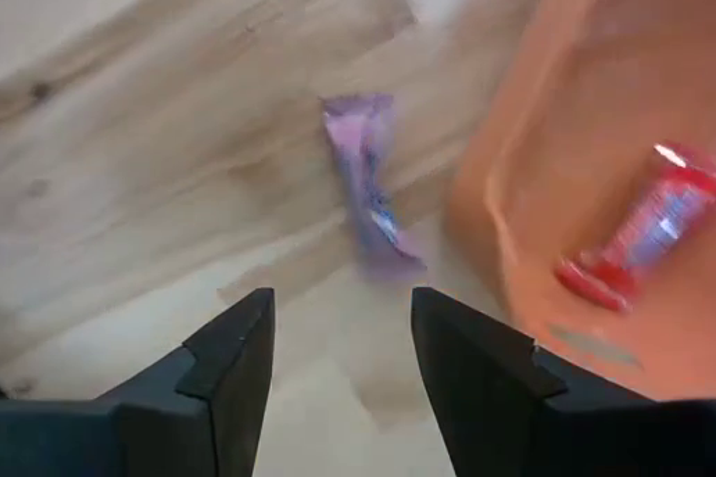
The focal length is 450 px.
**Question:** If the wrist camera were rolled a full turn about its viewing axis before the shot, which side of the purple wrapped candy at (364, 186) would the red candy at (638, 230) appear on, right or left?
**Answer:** right

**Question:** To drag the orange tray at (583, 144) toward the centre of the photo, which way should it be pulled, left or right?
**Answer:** left

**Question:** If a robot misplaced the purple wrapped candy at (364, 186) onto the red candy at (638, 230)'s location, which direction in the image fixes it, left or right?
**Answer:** left

